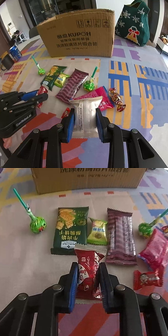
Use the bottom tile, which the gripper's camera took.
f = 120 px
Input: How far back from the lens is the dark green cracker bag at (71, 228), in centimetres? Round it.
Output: I'd say 17 cm.
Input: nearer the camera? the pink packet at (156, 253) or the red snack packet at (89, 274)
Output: The red snack packet, I think.
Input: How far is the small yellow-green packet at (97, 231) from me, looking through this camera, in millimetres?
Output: About 165 mm from the camera.
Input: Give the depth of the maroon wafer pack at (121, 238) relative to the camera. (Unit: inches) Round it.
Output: It's about 7 in away.
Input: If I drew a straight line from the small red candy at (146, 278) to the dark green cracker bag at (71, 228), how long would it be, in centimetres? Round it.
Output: Roughly 13 cm in a straight line.
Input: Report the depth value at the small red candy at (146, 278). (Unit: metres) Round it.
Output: It's about 0.13 m away.
